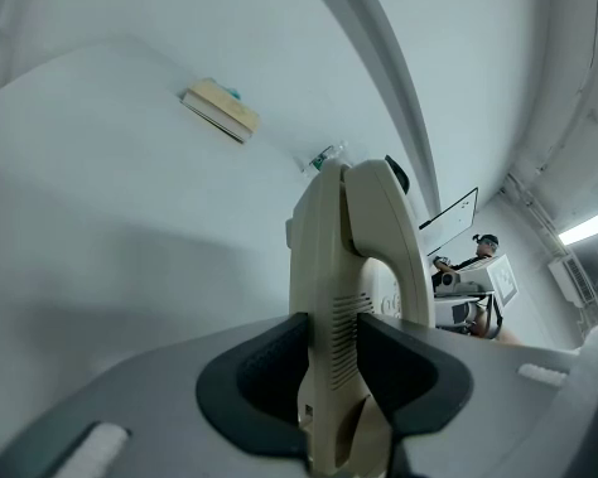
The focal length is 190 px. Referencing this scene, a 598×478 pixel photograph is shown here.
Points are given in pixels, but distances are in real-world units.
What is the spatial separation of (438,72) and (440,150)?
74.8 cm

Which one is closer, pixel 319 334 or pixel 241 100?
pixel 319 334

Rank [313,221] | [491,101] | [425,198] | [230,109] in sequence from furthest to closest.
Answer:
[425,198]
[491,101]
[230,109]
[313,221]

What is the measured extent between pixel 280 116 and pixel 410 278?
1059 mm

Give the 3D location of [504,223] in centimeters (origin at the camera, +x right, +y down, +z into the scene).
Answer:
(420.4, -25.0, 258.9)

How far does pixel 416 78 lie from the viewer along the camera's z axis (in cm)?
71.4

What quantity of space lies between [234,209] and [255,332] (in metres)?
0.34

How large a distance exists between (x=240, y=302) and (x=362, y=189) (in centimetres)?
25.5

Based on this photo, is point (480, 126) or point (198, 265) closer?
point (198, 265)

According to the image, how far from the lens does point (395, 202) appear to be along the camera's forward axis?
0.10 metres

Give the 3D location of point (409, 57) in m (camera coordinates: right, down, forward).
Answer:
(0.517, -0.917, 0.610)

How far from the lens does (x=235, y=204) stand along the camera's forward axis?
401mm

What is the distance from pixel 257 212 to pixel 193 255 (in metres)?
0.20

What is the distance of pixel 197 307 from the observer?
0.24 m

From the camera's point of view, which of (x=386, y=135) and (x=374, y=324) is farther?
(x=386, y=135)

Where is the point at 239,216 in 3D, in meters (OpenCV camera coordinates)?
(-0.125, -0.046, 0.393)

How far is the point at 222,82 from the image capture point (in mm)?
671

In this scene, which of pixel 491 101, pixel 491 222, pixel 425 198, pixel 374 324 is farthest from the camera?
pixel 491 222

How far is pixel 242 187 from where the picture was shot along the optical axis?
45.4 centimetres

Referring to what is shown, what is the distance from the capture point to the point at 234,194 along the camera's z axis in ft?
1.36

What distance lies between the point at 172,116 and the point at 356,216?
0.51m

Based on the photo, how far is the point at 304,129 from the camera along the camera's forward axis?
1.00 m

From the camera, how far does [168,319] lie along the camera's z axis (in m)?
0.20
